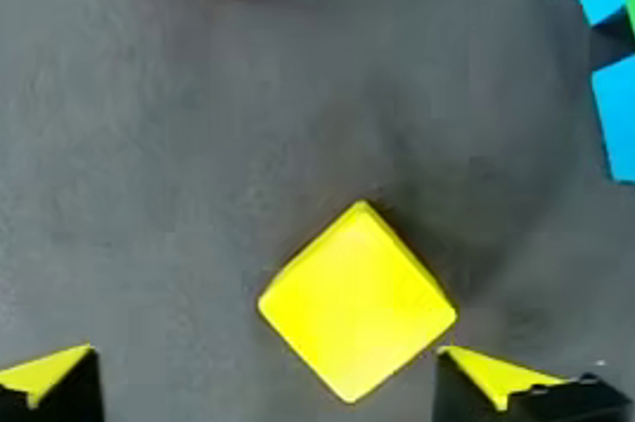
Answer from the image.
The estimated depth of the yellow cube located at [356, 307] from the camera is 96 millimeters.
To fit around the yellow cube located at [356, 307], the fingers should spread 30 millimeters.
